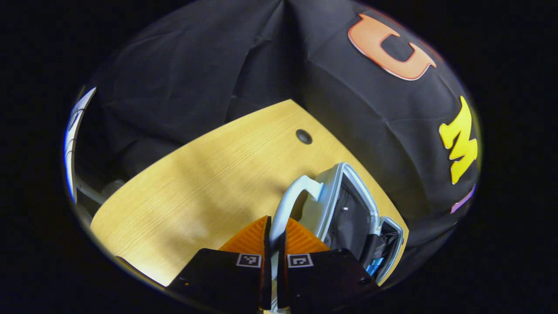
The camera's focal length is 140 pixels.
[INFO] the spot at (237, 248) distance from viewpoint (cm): 8
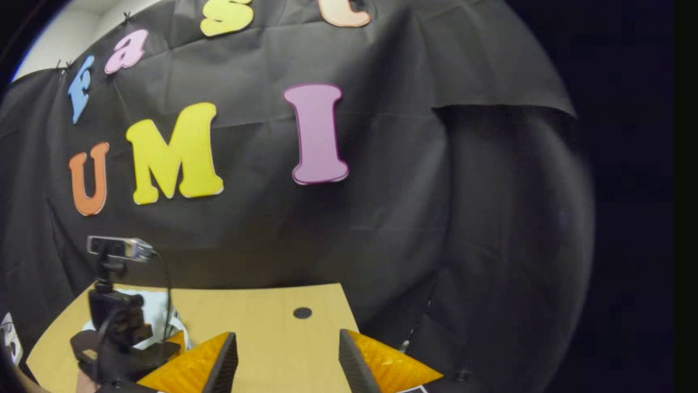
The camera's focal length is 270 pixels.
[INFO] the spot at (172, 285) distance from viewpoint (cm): 70
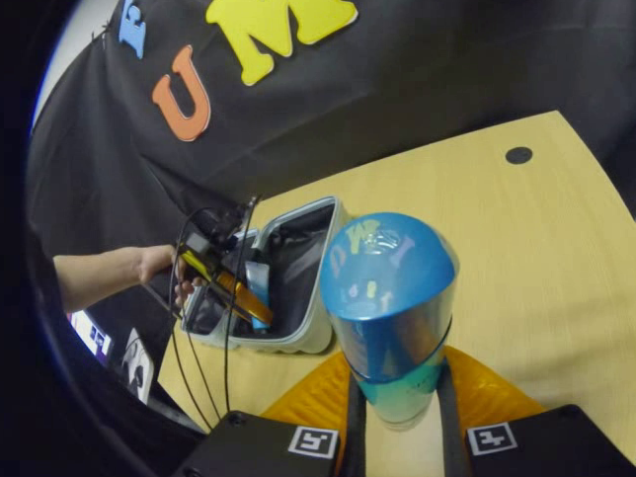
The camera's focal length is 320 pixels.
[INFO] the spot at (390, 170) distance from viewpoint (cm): 72
